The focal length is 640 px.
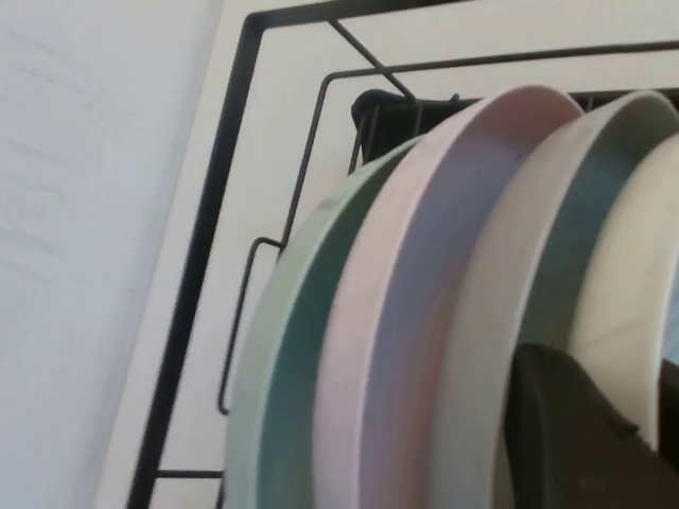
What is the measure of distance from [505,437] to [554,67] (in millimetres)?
288

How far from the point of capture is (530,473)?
98mm

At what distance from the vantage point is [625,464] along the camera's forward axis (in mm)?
80

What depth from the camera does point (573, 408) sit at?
94mm

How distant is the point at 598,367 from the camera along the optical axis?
0.108 m

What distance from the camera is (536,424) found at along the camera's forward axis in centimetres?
9.6

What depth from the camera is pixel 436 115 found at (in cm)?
32.8

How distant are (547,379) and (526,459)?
0.043 ft

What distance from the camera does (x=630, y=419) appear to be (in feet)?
0.322

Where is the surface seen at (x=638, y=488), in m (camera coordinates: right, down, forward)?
(0.035, 0.026, 0.075)

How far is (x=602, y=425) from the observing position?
9.0 cm

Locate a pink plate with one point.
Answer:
(404, 308)

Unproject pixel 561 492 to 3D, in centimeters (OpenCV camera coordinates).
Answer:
(2.6, 2.7, 7.5)

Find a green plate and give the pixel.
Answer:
(280,360)

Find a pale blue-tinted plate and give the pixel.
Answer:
(508, 285)
